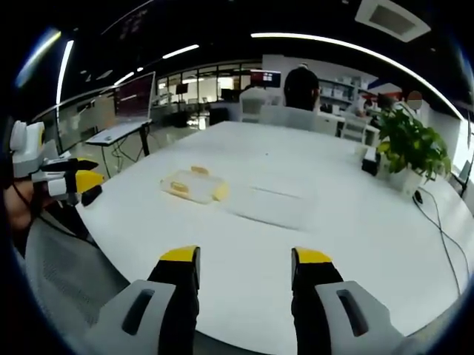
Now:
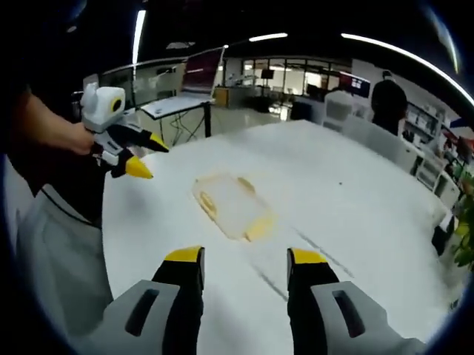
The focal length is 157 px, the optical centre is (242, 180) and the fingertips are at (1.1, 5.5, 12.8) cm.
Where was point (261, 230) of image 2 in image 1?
[225, 192]
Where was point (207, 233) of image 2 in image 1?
[185, 209]
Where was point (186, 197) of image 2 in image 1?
[158, 193]
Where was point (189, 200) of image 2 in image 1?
[162, 194]
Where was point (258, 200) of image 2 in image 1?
[214, 177]
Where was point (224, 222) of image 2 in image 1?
[196, 195]
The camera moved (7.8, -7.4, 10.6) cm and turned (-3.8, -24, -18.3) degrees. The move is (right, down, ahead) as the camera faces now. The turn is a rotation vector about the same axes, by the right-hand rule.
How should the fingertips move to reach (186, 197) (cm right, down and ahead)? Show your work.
Same point in image 1: (158, 193)
Lens distortion: too large to triangulate
Estimated depth ~ 33.3 cm
Right of the camera ~ -12.6 cm
Down from the camera ~ 3.8 cm
Offset = (right, down, depth) - fingertips = (-12.6, 3.8, 33.3) - (1.1, 5.5, 12.8) = (-13.7, -1.7, 20.5) cm
Between the fingers? no
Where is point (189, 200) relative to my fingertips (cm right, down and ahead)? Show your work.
Same point in image 1: (162, 194)
Lens distortion: too large to triangulate
Estimated depth ~ 32.5 cm
Right of the camera ~ -11.4 cm
Down from the camera ~ 4.3 cm
Offset = (right, down, depth) - fingertips = (-11.4, 4.3, 32.5) - (1.1, 5.5, 12.8) = (-12.5, -1.2, 19.7) cm
Between the fingers? no
